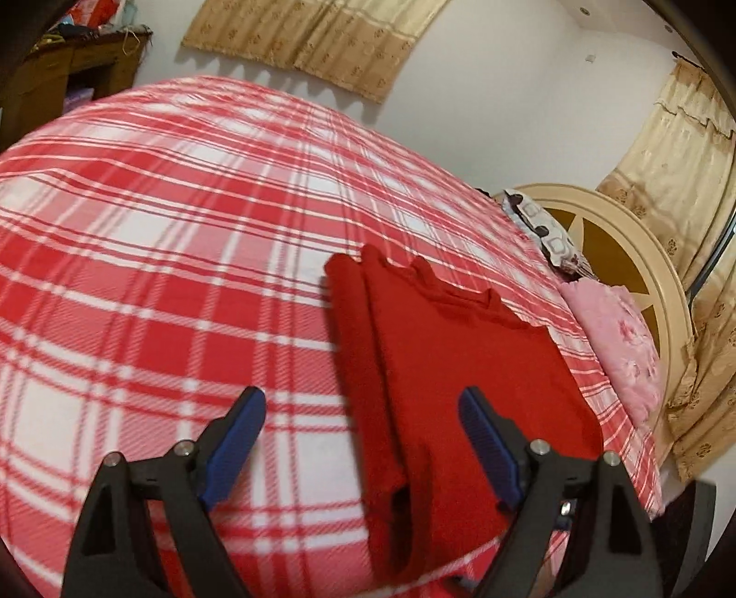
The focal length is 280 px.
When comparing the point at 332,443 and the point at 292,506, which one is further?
the point at 332,443

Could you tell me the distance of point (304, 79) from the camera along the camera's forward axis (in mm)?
1407

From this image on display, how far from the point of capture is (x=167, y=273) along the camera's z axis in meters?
0.155

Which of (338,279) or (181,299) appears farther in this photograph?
(338,279)

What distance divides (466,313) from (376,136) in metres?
0.925

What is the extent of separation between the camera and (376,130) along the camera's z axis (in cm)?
175.2

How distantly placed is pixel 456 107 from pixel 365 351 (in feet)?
7.156

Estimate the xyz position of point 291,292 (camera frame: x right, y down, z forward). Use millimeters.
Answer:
(-57, -5, 205)

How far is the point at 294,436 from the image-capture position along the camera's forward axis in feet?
0.440

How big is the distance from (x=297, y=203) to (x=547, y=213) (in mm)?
1273

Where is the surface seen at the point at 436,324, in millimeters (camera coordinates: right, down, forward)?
(61, 22, 244)

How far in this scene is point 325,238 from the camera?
27.4 centimetres

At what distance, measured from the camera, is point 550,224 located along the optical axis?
1.055m

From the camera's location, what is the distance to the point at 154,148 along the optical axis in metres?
0.232

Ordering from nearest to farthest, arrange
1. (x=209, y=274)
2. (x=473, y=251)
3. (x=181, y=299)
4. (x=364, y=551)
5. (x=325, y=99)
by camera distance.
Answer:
(x=364, y=551) < (x=181, y=299) < (x=209, y=274) < (x=473, y=251) < (x=325, y=99)

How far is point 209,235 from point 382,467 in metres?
0.206

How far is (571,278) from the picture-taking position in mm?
1012
